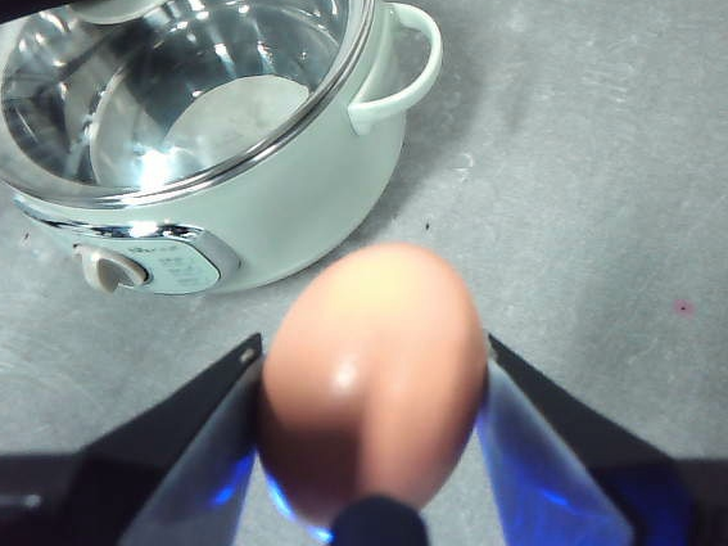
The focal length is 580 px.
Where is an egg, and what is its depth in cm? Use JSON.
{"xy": [372, 388], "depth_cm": 10.2}
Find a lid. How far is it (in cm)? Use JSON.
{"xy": [156, 105], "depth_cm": 41.9}
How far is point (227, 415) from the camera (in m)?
0.095
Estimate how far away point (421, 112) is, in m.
0.431
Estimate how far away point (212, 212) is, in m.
0.280
